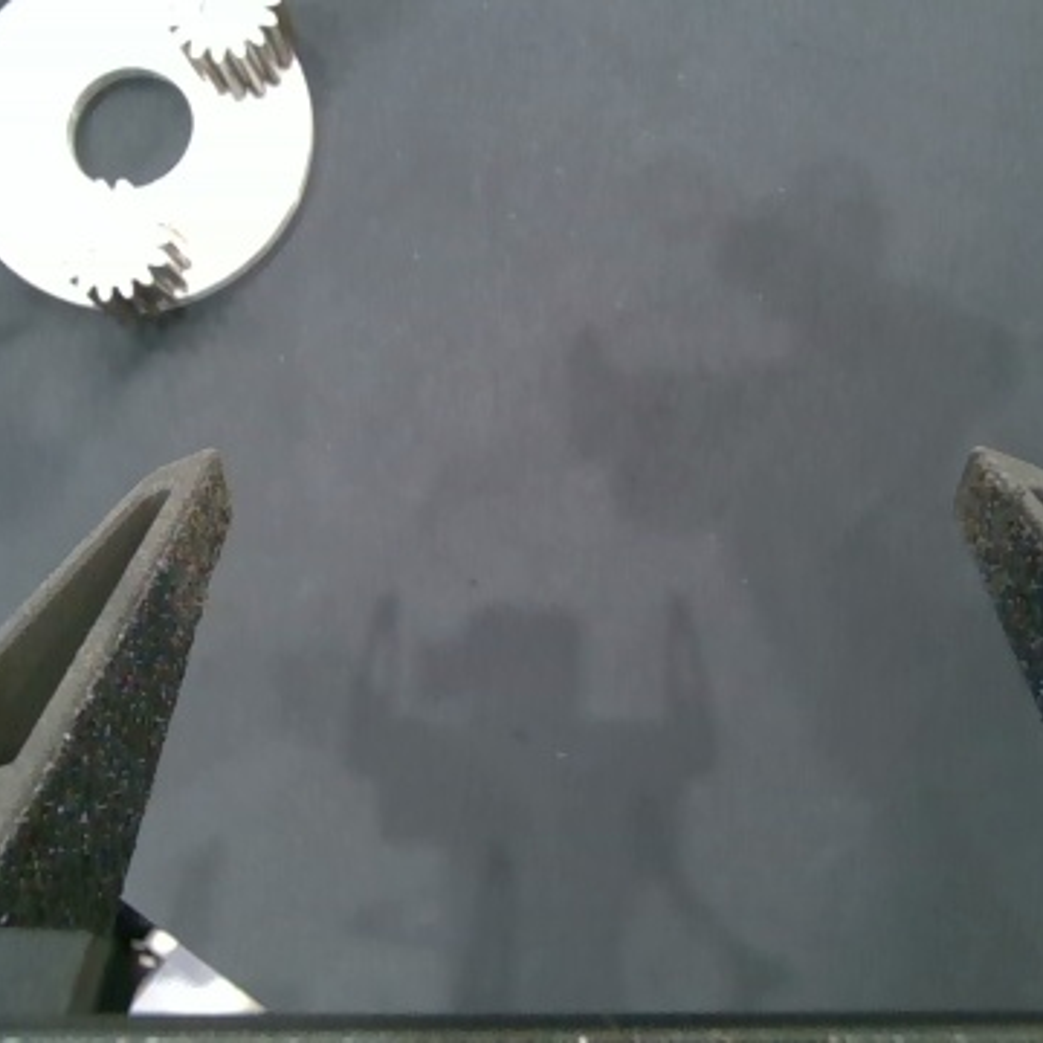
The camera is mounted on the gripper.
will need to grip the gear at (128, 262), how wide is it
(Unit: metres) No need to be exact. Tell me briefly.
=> Edge to edge, the gear at (128, 262) spans 0.04 m.
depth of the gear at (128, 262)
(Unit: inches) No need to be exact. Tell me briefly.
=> From the lens, the gear at (128, 262) is about 14 in away.
